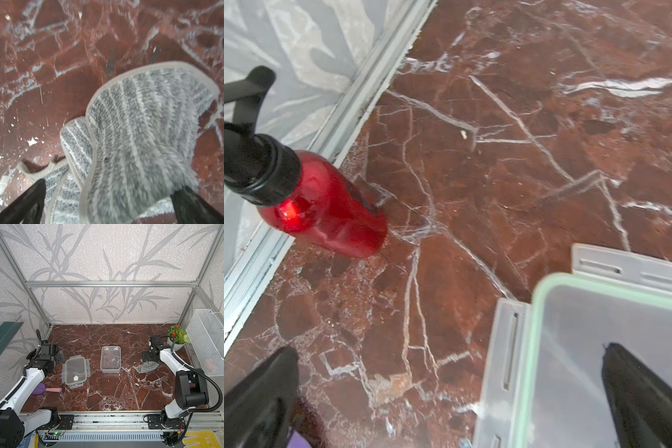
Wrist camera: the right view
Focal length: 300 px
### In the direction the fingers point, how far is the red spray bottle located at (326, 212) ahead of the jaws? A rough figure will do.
Close to 9 centimeters.

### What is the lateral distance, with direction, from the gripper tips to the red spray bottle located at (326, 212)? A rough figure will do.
Looks like 7 centimeters to the left.

